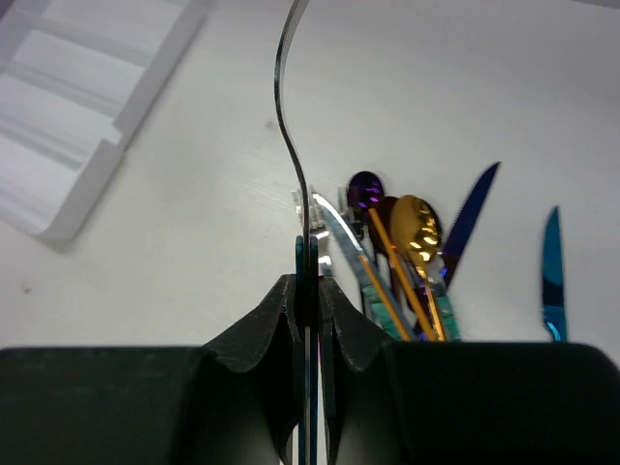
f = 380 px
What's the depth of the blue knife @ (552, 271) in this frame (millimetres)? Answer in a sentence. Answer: The camera is 351 millimeters from the blue knife @ (552, 271).
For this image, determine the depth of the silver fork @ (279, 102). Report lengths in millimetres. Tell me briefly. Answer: Roughly 449 millimeters from the viewpoint.
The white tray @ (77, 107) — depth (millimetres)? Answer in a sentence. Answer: The depth is 508 millimeters.
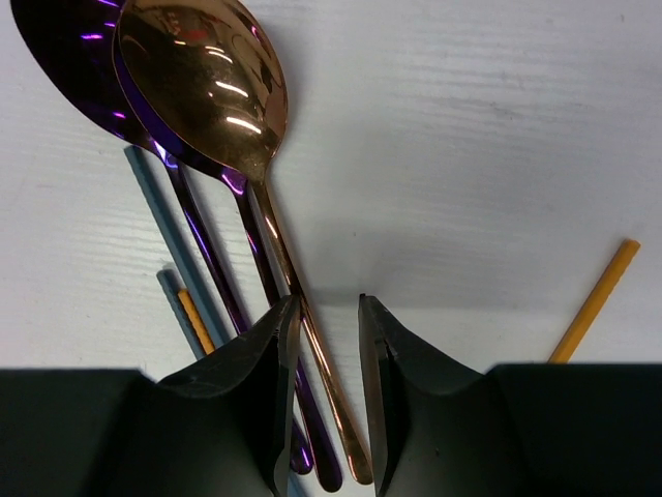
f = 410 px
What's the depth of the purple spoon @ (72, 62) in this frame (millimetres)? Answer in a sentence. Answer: The camera is 110 millimeters from the purple spoon @ (72, 62).
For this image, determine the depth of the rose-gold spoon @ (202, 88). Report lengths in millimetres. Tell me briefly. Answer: Roughly 113 millimeters from the viewpoint.
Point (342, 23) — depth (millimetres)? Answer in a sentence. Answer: The depth is 115 millimeters.
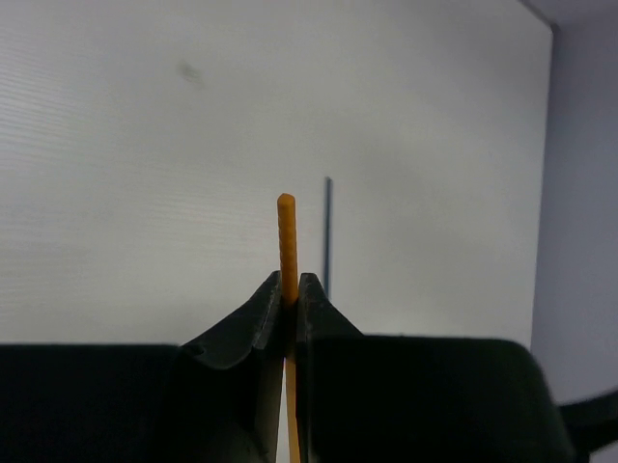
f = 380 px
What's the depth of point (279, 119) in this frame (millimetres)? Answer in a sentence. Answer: The camera is 327 millimeters from point (279, 119).
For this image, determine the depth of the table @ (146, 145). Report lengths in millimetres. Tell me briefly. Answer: Roughly 264 millimeters from the viewpoint.
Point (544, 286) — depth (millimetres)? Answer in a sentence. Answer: The depth is 675 millimeters.
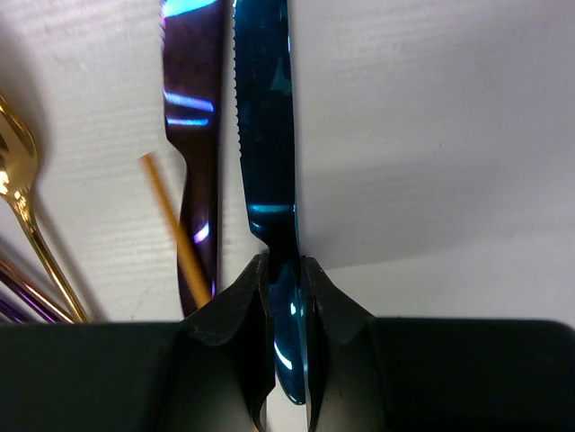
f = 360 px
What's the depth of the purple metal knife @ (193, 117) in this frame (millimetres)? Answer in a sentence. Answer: The camera is 122 millimeters from the purple metal knife @ (193, 117).
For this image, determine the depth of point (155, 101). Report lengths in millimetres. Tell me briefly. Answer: Roughly 121 millimeters from the viewpoint.
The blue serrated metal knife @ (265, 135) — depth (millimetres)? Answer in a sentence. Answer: The depth is 123 millimeters.
